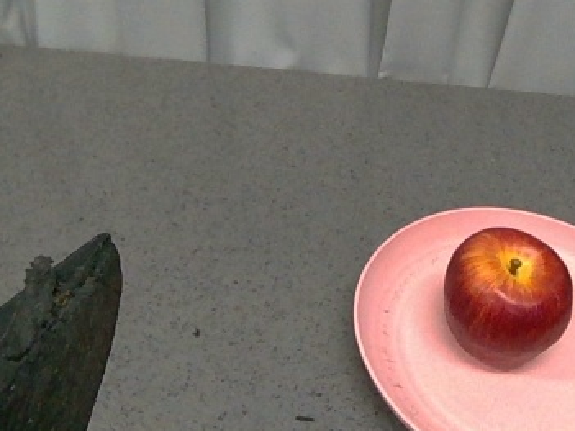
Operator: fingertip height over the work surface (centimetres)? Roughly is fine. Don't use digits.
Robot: Twenty-eight centimetres.
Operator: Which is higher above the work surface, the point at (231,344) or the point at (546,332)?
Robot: The point at (546,332).
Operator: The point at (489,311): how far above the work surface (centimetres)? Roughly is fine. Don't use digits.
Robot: Six centimetres.
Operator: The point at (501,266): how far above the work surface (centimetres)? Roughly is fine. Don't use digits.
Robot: Eight centimetres.
